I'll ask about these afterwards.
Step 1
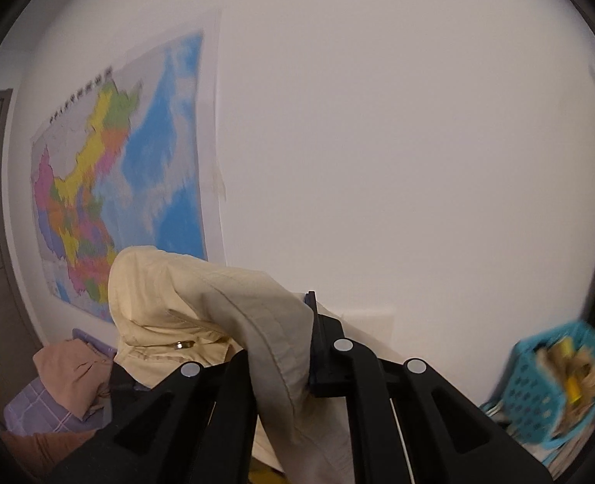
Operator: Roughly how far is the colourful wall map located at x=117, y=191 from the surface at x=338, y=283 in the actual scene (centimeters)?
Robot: 46.4 centimetres
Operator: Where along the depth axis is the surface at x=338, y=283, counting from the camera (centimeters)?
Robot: 35.5 centimetres
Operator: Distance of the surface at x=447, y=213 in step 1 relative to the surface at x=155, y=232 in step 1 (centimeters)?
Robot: 49.0 centimetres
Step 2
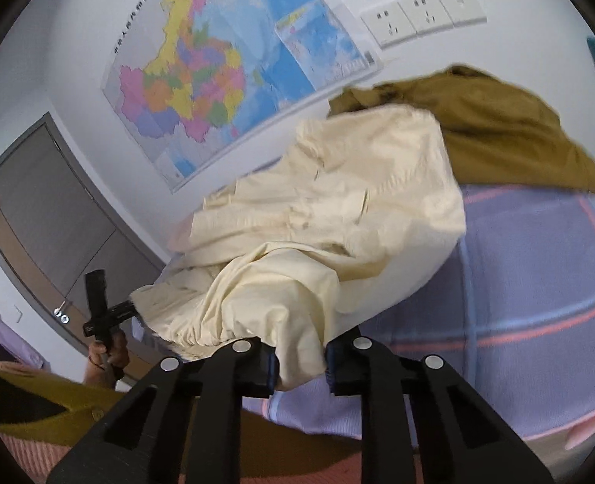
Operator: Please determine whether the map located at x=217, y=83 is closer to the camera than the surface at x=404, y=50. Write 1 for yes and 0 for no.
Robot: 0
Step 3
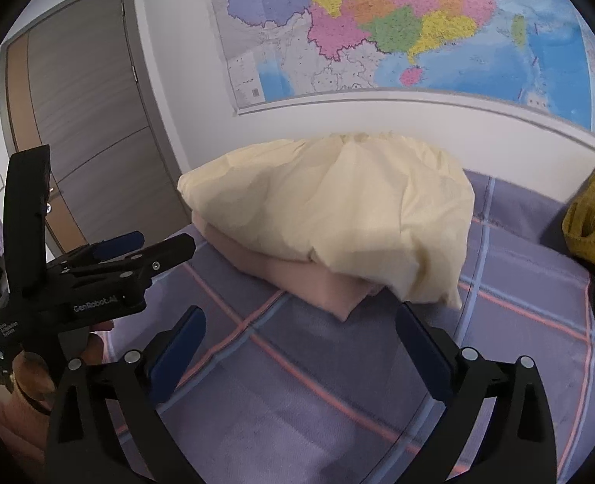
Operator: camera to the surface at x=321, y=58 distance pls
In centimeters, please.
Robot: 30.1 centimetres
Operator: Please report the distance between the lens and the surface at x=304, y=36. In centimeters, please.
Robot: 29.7 centimetres
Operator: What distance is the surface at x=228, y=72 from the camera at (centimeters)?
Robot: 49.5 centimetres
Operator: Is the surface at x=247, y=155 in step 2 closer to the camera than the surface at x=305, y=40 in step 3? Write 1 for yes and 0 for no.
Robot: 0
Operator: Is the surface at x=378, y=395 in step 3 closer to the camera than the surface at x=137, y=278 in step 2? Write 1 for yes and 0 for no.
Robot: 1
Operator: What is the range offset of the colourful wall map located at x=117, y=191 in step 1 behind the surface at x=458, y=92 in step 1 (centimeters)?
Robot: 14.3 centimetres
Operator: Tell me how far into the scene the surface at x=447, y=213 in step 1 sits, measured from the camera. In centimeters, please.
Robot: 29.7 centimetres
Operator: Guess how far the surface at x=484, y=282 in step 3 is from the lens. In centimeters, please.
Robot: 16.8 centimetres
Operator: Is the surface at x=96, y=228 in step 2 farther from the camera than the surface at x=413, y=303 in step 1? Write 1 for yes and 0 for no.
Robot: 1
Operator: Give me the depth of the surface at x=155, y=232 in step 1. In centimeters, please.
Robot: 38.6 centimetres
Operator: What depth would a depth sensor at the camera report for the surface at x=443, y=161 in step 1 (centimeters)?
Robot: 27.4 centimetres
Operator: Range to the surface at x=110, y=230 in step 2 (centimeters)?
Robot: 119.6 centimetres
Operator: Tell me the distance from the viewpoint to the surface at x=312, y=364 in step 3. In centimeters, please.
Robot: 16.2 centimetres
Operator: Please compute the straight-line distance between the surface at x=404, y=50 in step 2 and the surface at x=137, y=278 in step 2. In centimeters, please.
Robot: 173.8 centimetres
